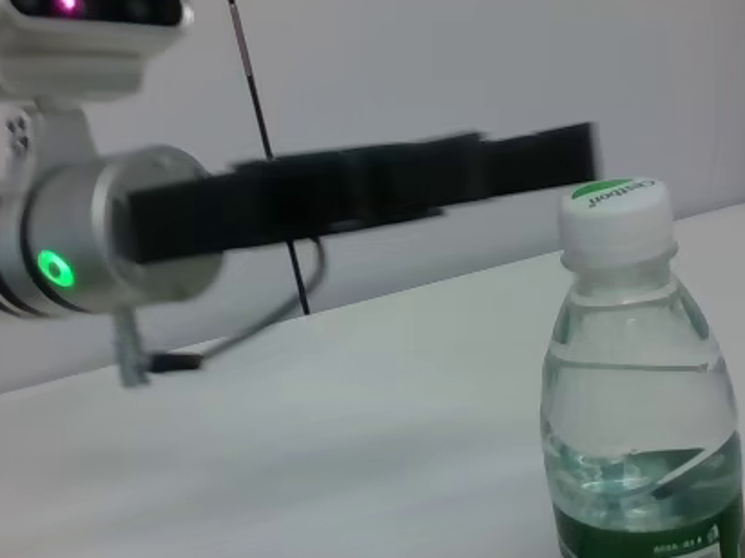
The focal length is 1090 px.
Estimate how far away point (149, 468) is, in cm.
60.1
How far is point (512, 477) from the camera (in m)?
0.524
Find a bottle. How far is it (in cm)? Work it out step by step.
Location: (640, 439)
Edges: (547, 468), (738, 445)
Span in the image = √((738 − 547)² + (468 − 445)²) = 192 px
Real span ≈ 5.7 cm
Depth = focal length × real span / span in the image = 1090 × 5.7 / 192 = 32.4 cm
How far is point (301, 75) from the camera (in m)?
0.722
